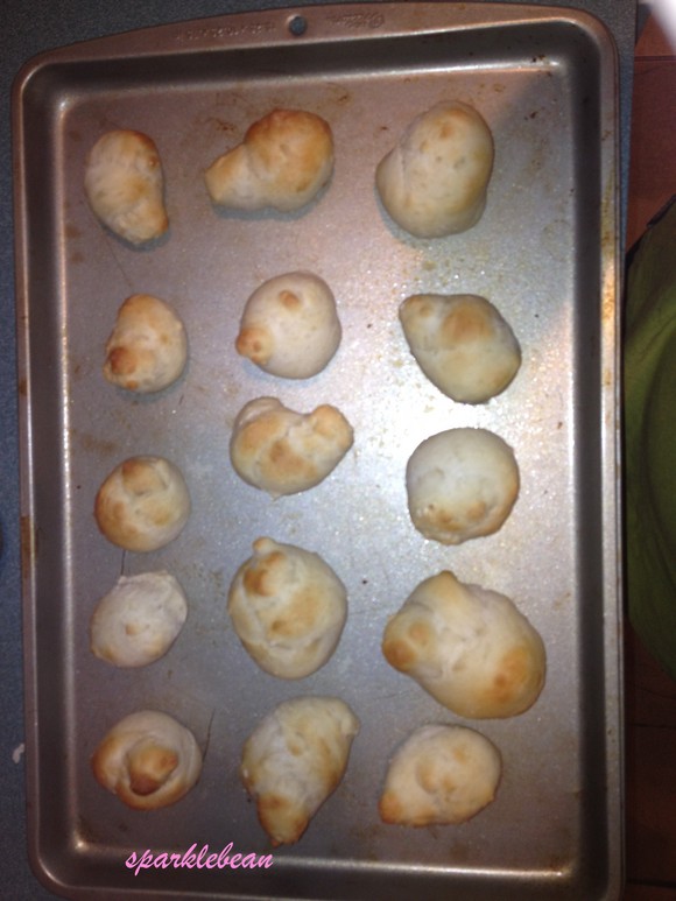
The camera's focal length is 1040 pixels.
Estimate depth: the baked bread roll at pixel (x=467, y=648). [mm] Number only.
530
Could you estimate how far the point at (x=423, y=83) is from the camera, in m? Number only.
0.563
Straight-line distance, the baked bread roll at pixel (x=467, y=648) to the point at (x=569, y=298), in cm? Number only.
19.2
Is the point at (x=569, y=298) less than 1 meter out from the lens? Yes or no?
Yes
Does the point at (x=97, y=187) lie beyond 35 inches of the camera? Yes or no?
No
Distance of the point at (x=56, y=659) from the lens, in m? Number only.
0.584
